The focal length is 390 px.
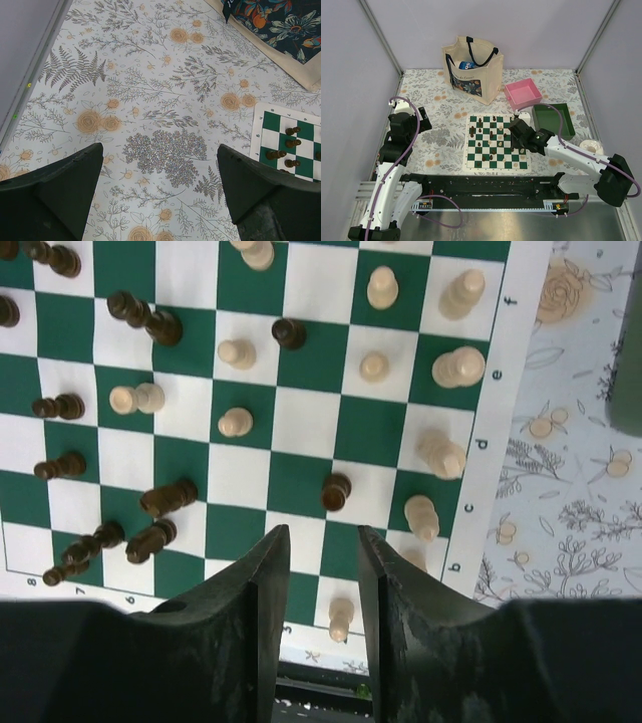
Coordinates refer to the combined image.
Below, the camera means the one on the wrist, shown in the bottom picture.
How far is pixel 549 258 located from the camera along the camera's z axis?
193 millimetres

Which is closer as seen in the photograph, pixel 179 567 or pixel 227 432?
pixel 227 432

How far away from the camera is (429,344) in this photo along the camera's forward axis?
208 millimetres

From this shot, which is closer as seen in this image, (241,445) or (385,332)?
(385,332)

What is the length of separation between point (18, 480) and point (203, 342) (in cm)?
16.0

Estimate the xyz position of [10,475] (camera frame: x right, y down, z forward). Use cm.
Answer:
(-20.8, -0.7, 25.7)

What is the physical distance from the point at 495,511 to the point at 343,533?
0.294 ft

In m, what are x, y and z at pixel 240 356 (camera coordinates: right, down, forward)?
(-0.043, -0.066, 0.200)

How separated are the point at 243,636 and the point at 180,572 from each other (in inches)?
7.83

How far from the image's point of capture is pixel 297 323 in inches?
8.08

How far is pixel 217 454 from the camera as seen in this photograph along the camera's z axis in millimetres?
236

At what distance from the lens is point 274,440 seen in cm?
23.0

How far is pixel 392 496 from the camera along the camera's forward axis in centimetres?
23.0

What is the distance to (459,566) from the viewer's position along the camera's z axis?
0.772 feet

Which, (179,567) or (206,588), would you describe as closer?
(206,588)

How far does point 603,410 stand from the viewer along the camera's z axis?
20.6cm

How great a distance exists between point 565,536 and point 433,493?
0.08m
